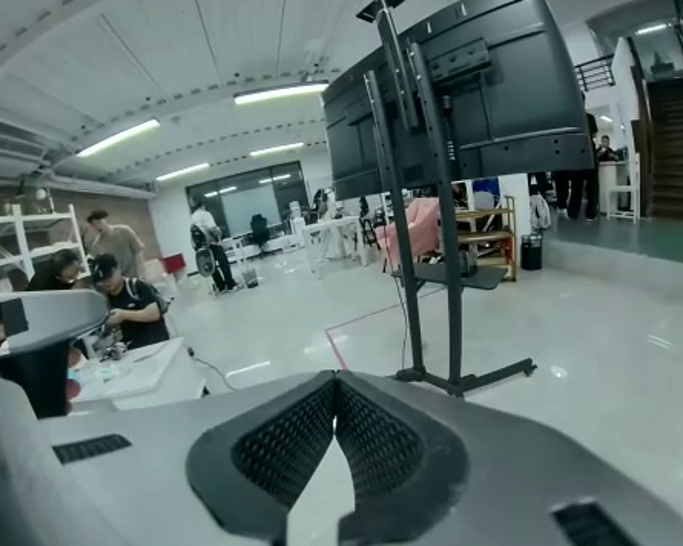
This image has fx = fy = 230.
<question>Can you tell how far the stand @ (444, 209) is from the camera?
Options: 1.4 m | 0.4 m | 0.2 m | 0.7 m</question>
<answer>0.7 m</answer>
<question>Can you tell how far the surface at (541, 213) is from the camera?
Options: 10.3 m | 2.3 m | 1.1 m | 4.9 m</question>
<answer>2.3 m</answer>
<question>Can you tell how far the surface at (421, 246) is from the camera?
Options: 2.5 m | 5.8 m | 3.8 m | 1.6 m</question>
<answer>2.5 m</answer>
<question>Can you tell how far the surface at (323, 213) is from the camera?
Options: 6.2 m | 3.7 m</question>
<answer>3.7 m</answer>
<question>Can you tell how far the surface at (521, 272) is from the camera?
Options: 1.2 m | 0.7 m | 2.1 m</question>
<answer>2.1 m</answer>
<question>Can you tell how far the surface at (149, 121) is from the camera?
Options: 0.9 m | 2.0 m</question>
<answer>2.0 m</answer>
